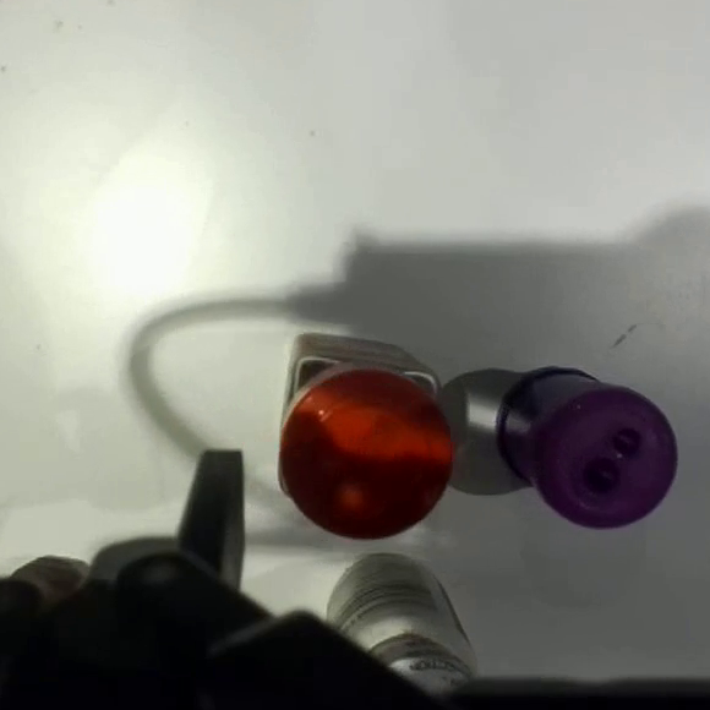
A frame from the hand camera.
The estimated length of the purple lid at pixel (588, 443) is 61 mm.
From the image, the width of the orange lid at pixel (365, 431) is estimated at 42 mm.
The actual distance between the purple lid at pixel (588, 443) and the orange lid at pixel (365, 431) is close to 91 mm.
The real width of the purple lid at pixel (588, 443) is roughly 42 mm.
